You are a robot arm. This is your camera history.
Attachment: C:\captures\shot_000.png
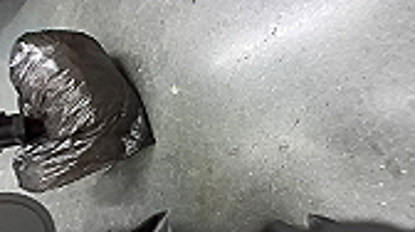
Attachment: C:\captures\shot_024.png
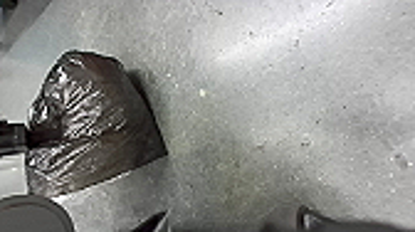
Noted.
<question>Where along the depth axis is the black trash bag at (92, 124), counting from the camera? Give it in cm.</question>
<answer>approximately 45.2 centimetres</answer>
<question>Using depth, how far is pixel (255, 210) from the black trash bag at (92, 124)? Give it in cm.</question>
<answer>approximately 37.2 centimetres</answer>
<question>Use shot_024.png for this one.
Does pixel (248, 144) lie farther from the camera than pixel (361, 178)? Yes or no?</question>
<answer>yes</answer>
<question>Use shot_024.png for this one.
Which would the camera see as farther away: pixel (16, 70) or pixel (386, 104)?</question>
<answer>pixel (16, 70)</answer>
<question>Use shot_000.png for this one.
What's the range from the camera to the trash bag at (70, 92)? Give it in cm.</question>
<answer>approximately 39.3 centimetres</answer>
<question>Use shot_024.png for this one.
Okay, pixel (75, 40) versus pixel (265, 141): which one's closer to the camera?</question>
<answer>pixel (265, 141)</answer>
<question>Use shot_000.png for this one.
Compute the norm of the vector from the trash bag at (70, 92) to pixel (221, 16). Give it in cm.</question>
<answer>approximately 29.9 centimetres</answer>
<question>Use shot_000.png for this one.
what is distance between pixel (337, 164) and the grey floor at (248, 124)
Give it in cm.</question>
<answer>approximately 13.7 centimetres</answer>
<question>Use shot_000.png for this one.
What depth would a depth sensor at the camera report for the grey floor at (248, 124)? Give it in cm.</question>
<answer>approximately 37.0 centimetres</answer>
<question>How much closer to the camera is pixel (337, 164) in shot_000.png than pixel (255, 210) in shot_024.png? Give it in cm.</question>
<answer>14.6 centimetres</answer>
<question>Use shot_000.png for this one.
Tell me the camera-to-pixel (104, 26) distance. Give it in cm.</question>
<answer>approximately 58.7 centimetres</answer>
